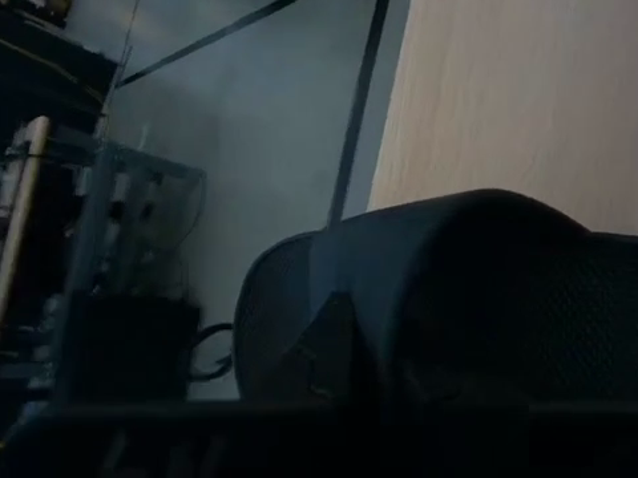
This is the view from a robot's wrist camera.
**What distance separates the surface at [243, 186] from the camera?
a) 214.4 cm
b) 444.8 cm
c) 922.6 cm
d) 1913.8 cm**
a)

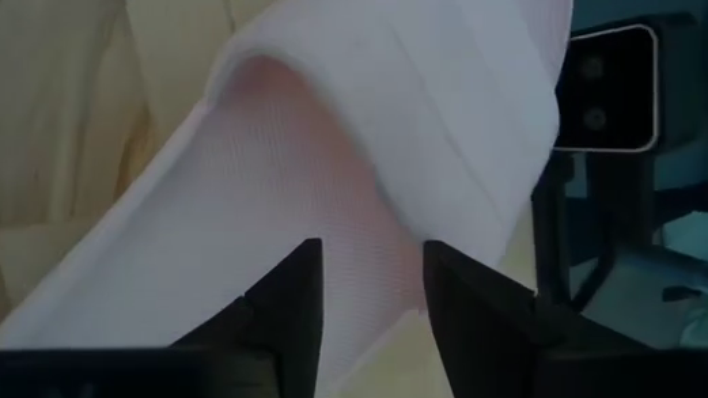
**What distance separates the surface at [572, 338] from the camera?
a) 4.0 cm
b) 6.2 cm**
b)

